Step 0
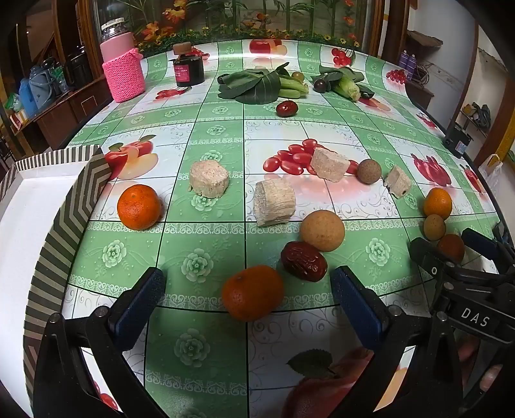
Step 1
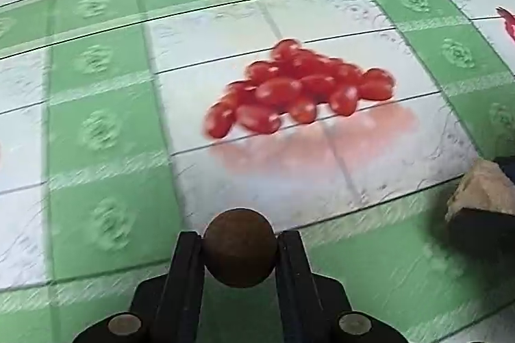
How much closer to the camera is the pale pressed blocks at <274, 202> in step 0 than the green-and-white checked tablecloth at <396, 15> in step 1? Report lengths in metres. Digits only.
0.118
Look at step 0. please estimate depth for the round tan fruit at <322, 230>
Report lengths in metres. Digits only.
0.107
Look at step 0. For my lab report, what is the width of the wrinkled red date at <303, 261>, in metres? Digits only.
0.020
